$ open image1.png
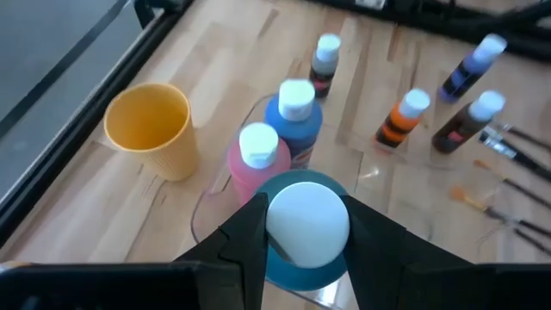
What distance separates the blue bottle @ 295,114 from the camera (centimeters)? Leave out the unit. 22
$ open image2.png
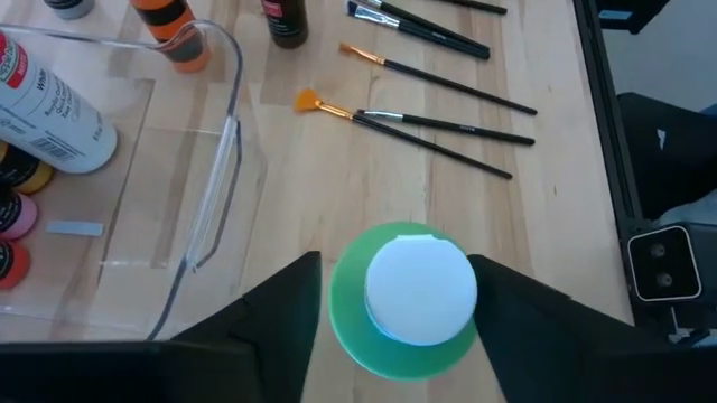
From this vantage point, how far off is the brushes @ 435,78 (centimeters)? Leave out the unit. 30
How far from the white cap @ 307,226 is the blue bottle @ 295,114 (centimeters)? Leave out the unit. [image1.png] 14
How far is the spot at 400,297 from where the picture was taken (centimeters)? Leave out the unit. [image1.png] 6
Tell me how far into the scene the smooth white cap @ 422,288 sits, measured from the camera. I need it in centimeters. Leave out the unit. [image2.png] 9
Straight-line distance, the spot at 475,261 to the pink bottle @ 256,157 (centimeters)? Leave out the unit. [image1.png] 30
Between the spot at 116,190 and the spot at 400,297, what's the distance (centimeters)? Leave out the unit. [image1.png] 36
